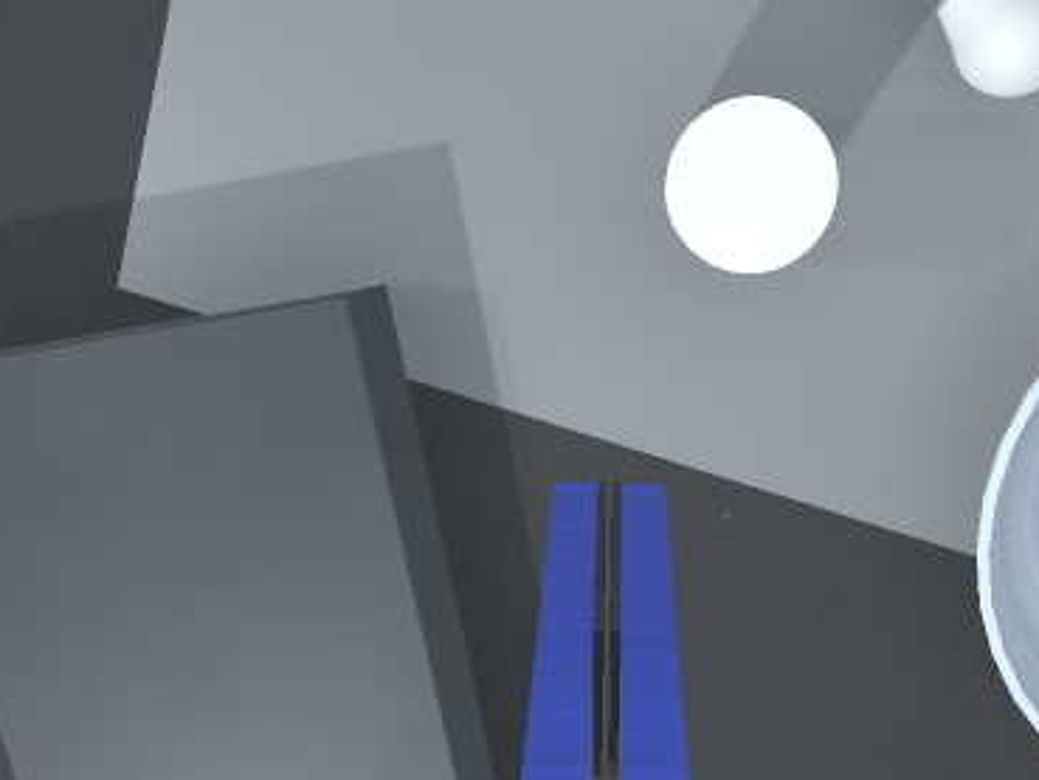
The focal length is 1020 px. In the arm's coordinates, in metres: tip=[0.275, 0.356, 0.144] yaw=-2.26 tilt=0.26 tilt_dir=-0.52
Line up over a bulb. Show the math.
Bulb: at (1000, 18)
Spot straight below the gripper: (636, 368)
Offset right in the image ~ 0.089 m
Offset up in the image ~ 0.094 m
Image right, in the arm's axes = (cos(yaw), sin(yaw)) = (cos(-2.26), sin(-2.26)) = (-0.636, -0.772)
Image up, in the arm's axes = (-sin(yaw), cos(yaw)) = (0.772, -0.636)
Move = offset right * image right + offset up * image up = 0.089 * (-0.636, -0.772) + 0.094 * (0.772, -0.636) = (0.016, -0.128) m
Goal = tip + move = (0.275, 0.356) + (0.016, -0.128) = (0.291, 0.228) m
Length of the move = sqrt(0.016**2 + (-0.128)**2) = 0.129 m
Already lined up (within 0.02 m)? 0.129 >= 0.02, so no
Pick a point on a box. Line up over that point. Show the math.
Box: at (221, 637)
Spot straight below the gripper: (636, 368)
Offset right in the image ~ -0.115 m
Offset up in the image ~ -0.073 m
Image right, in the arm's axes = (cos(yaw), sin(yaw)) = (cos(-2.26), sin(-2.26)) = (-0.636, -0.772)
Image up, in the arm's axes = (-sin(yaw), cos(yaw)) = (0.772, -0.636)
Move = offset right * image right + offset up * image up = -0.115 * (-0.636, -0.772) + (-0.073) * (0.772, -0.636) = (0.017, 0.135) m
Goal = tip + move = (0.275, 0.356) + (0.017, 0.135) = (0.292, 0.491) m
Length of the move = sqrt(0.017**2 + 0.135**2) = 0.136 m
Already lined up (within 0.02 m)? 0.136 >= 0.02, so no
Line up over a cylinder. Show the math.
Cylinder: at (750, 184)
Spot straight below the gripper: (636, 368)
Offset right in the image ~ 0.026 m
Offset up in the image ~ 0.052 m
Image right, in the arm's axes = (cos(yaw), sin(yaw)) = (cos(-2.26), sin(-2.26)) = (-0.636, -0.772)
Image up, in the arm's axes = (-sin(yaw), cos(yaw)) = (0.772, -0.636)
Move = offset right * image right + offset up * image up = 0.026 * (-0.636, -0.772) + 0.052 * (0.772, -0.636) = (0.024, -0.053) m
Goal = tip + move = (0.275, 0.356) + (0.024, -0.053) = (0.299, 0.303) m
Length of the move = sqrt(0.024**2 + (-0.053)**2) = 0.058 m
Already lined up (within 0.02 m)? 0.058 >= 0.02, so no
